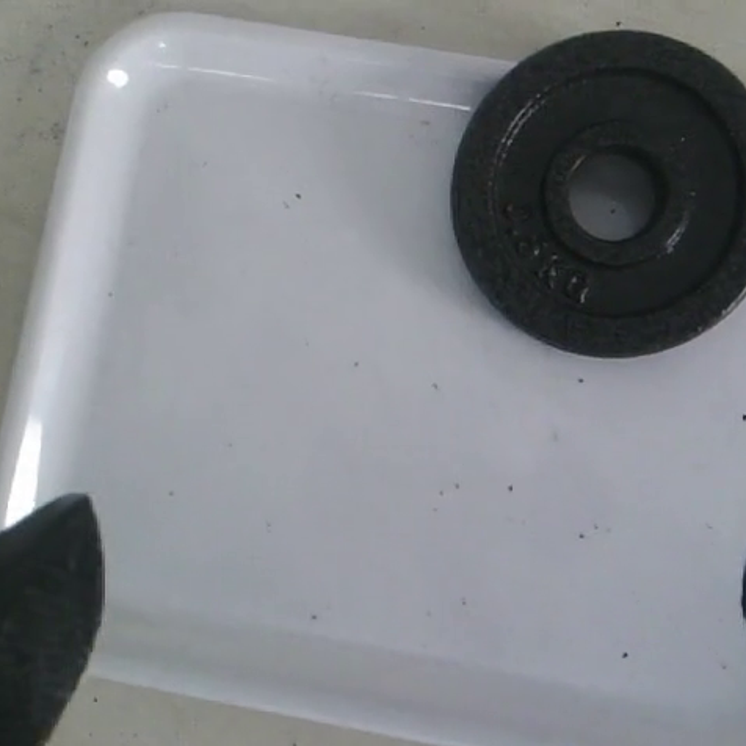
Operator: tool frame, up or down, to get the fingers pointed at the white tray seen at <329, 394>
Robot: To aim directly at the white tray seen at <329, 394>, the end effector must shift, in its own frame, down.
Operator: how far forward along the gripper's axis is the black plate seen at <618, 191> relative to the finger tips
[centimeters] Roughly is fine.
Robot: I'd say 12 cm.
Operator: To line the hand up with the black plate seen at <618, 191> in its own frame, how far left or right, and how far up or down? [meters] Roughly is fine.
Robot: It's 0.05 m to the right and 0.04 m up.
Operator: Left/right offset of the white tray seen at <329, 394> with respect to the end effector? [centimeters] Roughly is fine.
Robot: It comes to 3 cm to the left.
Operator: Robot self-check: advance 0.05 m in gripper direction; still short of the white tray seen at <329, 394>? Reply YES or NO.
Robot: YES.
